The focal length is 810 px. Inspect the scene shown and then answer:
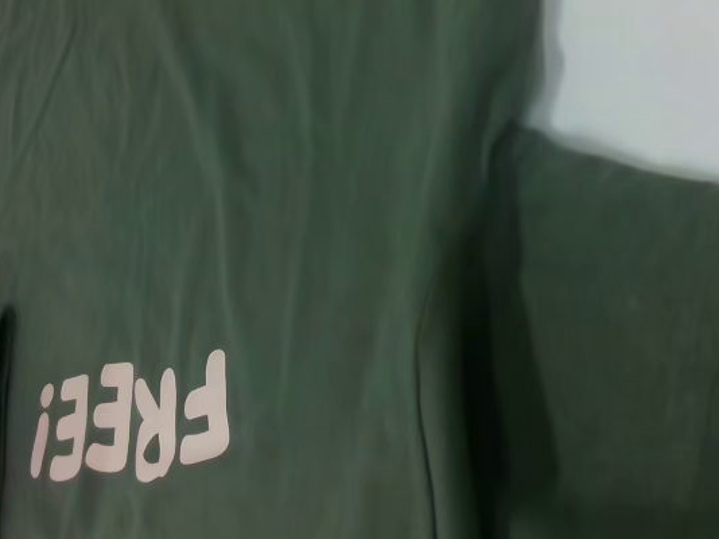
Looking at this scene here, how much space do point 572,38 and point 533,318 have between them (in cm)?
9.3

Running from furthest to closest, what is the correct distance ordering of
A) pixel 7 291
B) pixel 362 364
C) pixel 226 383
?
pixel 7 291
pixel 226 383
pixel 362 364

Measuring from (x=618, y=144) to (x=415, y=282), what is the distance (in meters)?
0.081

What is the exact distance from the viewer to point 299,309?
1.078 feet

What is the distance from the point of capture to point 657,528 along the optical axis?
214 millimetres

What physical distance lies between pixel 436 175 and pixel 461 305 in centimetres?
4.9

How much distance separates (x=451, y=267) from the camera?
0.862 ft

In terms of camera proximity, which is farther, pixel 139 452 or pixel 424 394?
pixel 139 452

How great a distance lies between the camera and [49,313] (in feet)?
1.572

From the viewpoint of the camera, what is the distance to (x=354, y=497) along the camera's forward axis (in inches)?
11.27

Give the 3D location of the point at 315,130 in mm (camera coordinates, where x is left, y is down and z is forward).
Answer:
(19, -59, 346)

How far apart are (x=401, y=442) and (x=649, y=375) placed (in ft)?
0.290

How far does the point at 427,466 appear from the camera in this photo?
0.823ft

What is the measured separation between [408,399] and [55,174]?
329mm

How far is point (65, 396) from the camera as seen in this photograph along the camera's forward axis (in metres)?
0.445

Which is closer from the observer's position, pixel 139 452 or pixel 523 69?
pixel 523 69

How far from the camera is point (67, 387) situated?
44.6 centimetres

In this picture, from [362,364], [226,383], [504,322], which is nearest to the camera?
[504,322]

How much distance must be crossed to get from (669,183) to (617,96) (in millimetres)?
36

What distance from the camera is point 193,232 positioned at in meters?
0.394

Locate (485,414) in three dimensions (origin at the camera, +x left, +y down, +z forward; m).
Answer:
(-0.039, 0.045, 0.256)

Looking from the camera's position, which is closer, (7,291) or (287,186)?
(287,186)

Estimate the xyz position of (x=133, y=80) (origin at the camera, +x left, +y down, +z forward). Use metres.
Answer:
(0.128, -0.108, 0.468)
